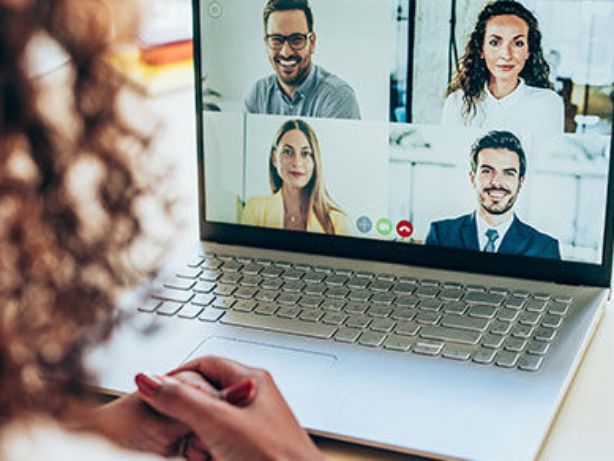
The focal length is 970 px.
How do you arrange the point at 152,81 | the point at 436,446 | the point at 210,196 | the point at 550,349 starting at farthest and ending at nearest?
the point at 152,81, the point at 210,196, the point at 550,349, the point at 436,446

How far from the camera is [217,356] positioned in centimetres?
78

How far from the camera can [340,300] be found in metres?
0.93

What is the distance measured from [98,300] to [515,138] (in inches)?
22.2

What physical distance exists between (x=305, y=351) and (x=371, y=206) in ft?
0.74

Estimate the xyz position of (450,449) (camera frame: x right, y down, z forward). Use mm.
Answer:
(102, 155, 684)

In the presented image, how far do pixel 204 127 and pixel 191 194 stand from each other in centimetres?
24

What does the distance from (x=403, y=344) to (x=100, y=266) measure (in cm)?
42

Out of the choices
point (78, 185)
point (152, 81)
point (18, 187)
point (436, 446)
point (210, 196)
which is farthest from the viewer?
point (152, 81)

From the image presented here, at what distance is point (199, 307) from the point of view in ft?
3.03

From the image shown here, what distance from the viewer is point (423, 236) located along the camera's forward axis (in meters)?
0.99

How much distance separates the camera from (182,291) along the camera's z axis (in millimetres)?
957

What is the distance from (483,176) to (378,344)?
0.22 metres

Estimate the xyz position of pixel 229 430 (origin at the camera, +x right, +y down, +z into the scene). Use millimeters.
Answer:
(-54, 141, 677)

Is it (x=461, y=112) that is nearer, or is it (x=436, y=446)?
(x=436, y=446)

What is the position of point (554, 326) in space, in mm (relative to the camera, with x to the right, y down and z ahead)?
(220, 85, 863)

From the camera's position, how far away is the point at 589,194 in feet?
3.02

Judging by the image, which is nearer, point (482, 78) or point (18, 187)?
point (18, 187)

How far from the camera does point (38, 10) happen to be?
388 millimetres

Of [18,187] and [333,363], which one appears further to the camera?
[333,363]

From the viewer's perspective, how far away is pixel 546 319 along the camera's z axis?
875mm

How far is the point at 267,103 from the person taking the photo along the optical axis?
103 cm

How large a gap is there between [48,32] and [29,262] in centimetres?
10
